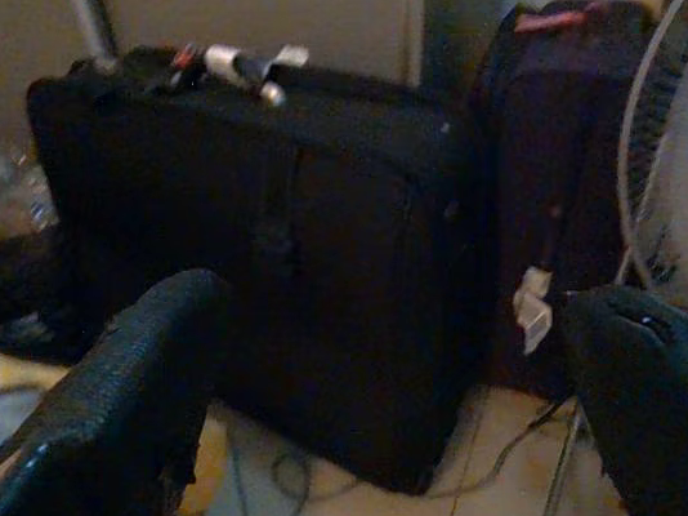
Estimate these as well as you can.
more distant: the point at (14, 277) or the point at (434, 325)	The point at (14, 277).
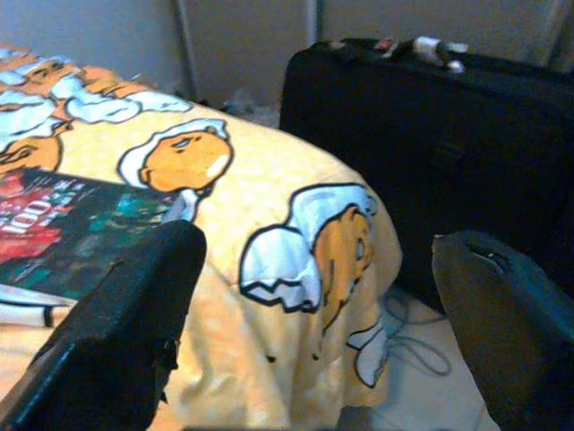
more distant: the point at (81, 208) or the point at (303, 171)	The point at (303, 171).
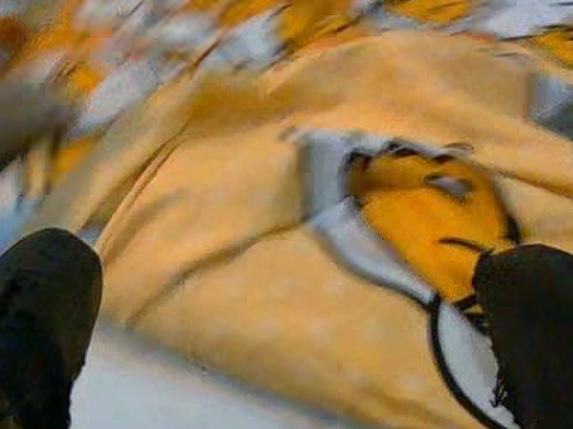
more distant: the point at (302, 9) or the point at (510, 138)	The point at (302, 9).
